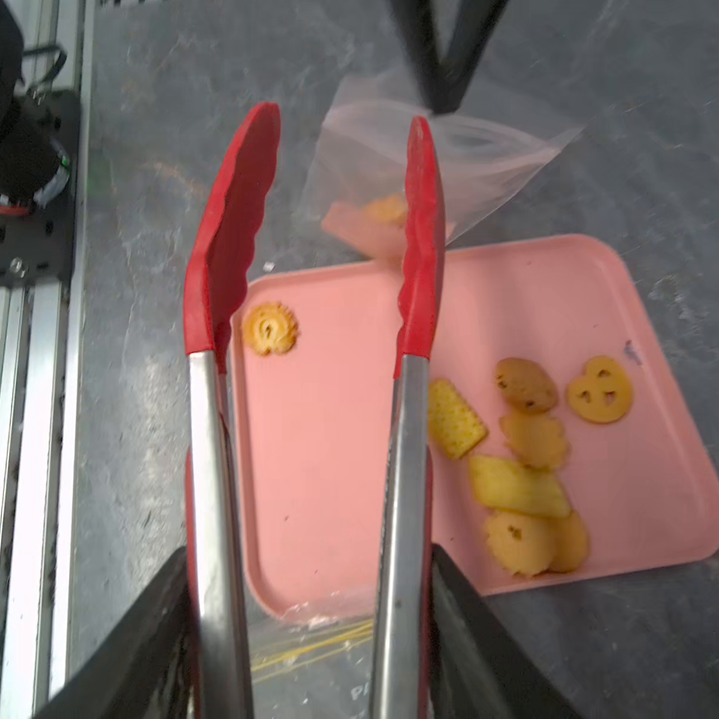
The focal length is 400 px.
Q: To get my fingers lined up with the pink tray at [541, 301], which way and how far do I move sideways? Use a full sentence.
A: For the fingers to line up with the pink tray at [541, 301], the hand should shift 17.8 cm to the right.
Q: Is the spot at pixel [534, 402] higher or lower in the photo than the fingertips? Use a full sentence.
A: The spot at pixel [534, 402] is higher in the photo.
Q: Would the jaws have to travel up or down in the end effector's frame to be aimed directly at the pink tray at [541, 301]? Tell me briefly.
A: Go down.
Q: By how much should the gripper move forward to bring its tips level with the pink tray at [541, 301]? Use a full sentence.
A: The remaining forward travel before the fingers are even with the pink tray at [541, 301] is 23.6 cm.
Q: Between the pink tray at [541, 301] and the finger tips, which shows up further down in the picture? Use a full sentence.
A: The finger tips are further down in the picture.
